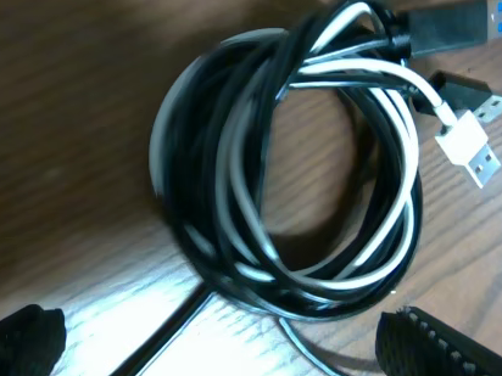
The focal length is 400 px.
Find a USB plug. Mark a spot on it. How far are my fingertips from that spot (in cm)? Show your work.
Where the fingertips would meet: at (219, 330), depth ≈ 9.5 cm
USB plug: at (462, 139), depth ≈ 13.1 cm
Ahead = object depth − fingertip depth = 13.1 − 9.5 = 3.6 cm
Right of the fingertips ≈ 8.1 cm
Down from the fingertips ≈ -5.1 cm
Straight-line distance = √(ahead² + right² + down²) = √(3.6² + 8.1² + (-5.1)²) = 10.2 cm
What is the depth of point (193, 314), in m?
0.132
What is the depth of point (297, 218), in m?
0.146
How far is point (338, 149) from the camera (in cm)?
15.0
